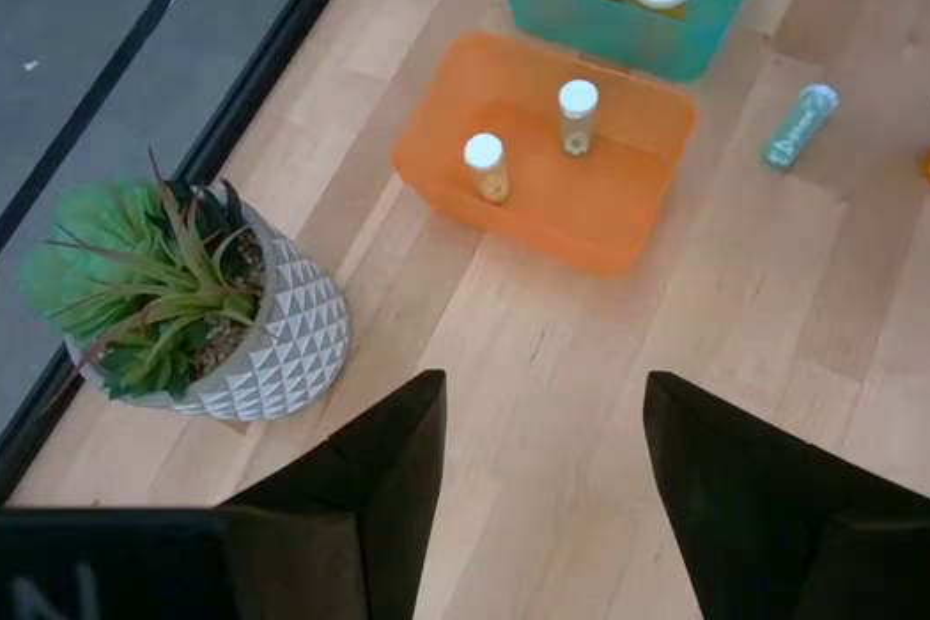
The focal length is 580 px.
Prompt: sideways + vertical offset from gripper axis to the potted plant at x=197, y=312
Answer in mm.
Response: The sideways and vertical offset from the gripper's axis to the potted plant at x=197, y=312 is 162 millimetres left and 48 millimetres down.

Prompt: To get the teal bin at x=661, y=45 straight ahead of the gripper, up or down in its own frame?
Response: For pointing at the teal bin at x=661, y=45, the required vertical shift in the gripper frame is up.

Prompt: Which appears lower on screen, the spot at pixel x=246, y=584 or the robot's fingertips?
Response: In the photo, the spot at pixel x=246, y=584 appears lower than the robot's fingertips.

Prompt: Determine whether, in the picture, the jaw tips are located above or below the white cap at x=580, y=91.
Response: The jaw tips appear below the white cap at x=580, y=91 in the picture.

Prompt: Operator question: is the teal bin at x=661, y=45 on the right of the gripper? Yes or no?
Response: Yes.

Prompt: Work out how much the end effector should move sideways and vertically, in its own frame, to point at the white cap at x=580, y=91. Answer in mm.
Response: The alignment correction needed for the white cap at x=580, y=91 in gripper coordinates is 50 millimetres right and 60 millimetres up.

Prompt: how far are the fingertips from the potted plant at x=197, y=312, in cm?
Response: That's about 24.5 centimetres.

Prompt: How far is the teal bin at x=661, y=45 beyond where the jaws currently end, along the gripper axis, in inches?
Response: Estimated 14.9 inches.

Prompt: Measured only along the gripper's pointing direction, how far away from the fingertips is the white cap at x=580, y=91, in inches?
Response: I'd say 12.9 inches.

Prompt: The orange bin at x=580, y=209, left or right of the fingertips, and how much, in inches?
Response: 2.2 inches right to line up with the orange bin at x=580, y=209.

